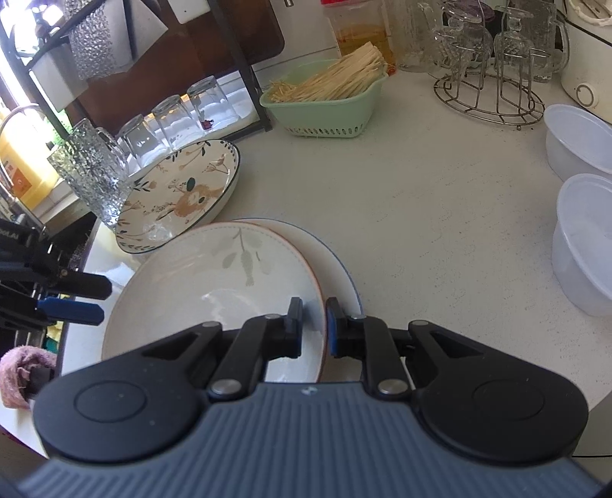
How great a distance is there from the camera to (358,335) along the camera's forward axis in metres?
0.092

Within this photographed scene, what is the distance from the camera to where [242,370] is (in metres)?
0.061

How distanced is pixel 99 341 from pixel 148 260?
14.7cm

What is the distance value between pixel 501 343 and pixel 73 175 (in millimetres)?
468

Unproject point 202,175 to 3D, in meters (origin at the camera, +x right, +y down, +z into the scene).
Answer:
(-0.139, -0.077, 0.342)

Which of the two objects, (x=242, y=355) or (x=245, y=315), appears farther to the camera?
(x=245, y=315)

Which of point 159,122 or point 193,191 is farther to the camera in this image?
point 159,122

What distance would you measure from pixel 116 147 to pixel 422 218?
0.465 metres

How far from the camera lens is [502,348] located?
142 mm

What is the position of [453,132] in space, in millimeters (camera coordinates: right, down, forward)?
(163, -116, 278)

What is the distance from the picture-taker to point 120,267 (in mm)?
293

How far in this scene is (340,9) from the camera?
0.320m

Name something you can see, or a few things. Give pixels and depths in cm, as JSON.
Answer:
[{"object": "green basket", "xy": [328, 111], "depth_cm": 27.2}, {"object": "orange-rimmed plate", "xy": [214, 283], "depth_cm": 20.5}]

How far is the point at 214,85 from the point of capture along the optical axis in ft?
1.183

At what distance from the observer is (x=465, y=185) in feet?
0.753

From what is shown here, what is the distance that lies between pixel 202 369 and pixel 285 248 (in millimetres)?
111

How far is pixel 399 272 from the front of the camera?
19.9 cm

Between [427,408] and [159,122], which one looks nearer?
[427,408]
